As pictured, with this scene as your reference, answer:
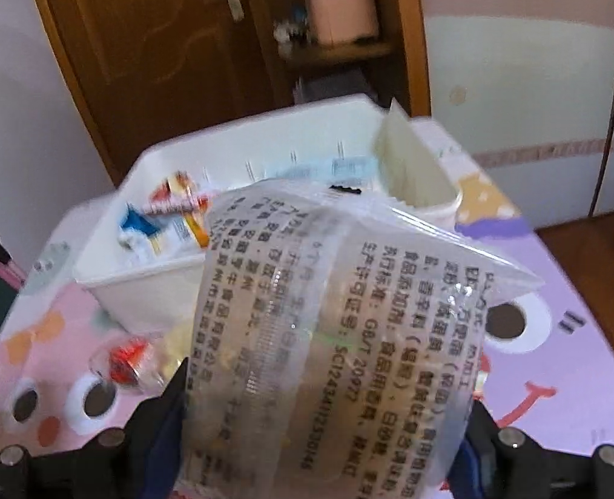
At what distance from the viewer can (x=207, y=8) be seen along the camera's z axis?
1.177 metres

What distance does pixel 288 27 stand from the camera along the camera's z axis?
3.739 ft

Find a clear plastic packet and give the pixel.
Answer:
(340, 363)

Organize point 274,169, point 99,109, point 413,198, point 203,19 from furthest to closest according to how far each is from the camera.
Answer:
point 99,109 → point 203,19 → point 274,169 → point 413,198

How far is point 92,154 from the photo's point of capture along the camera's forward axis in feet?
4.715

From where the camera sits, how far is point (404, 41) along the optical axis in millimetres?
759

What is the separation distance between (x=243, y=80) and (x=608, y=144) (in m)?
1.438

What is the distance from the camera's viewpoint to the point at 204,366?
0.296 ft

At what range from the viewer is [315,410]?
0.258 feet

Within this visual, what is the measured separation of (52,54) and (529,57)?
5.765 feet

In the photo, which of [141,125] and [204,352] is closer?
[204,352]

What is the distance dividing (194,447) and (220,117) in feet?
5.149

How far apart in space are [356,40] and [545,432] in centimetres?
100.3

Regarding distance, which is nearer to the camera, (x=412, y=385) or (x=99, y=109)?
(x=412, y=385)

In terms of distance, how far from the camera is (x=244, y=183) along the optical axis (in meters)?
0.475

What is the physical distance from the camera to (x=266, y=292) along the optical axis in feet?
0.295

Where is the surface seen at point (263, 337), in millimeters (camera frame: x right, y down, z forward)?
(-10, 21, 87)

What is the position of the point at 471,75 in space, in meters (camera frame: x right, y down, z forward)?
(0.433, -0.466, 0.835)
